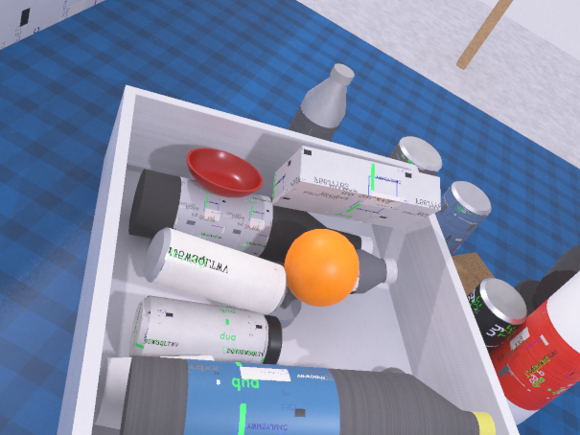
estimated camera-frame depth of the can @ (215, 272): 56cm
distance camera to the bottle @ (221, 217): 68cm
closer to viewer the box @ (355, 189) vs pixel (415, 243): the box @ (355, 189)
